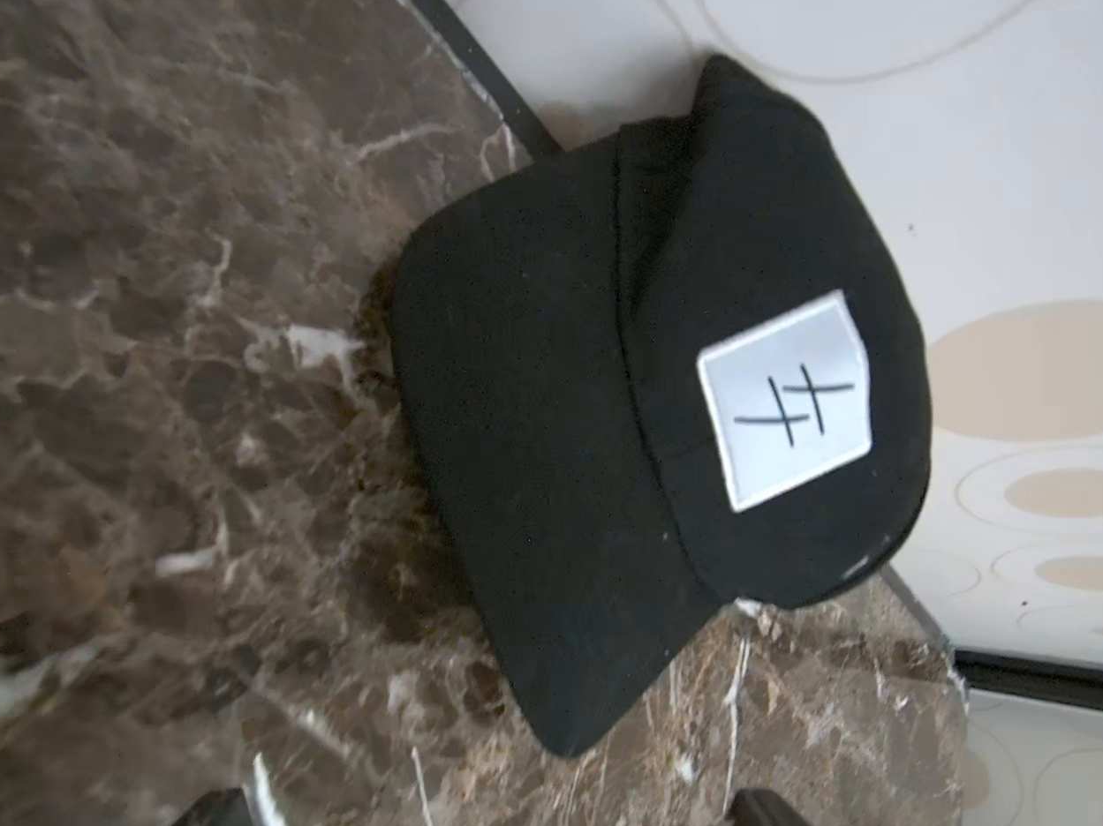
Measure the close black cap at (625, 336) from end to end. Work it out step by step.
Physical size ≈ 16.0 cm
Endpoints: (529, 166), (776, 604)
Size in the image = sqrt((776 - 529)^2 + (604 - 166)^2) = 503 px
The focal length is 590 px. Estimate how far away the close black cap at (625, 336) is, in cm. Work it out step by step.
Depth = focal length * physical size / size in the image = 590 * 16.0 / 503 = 18.8 cm
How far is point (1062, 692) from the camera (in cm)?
53.6
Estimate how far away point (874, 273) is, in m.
0.18
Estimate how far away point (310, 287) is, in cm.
14.2
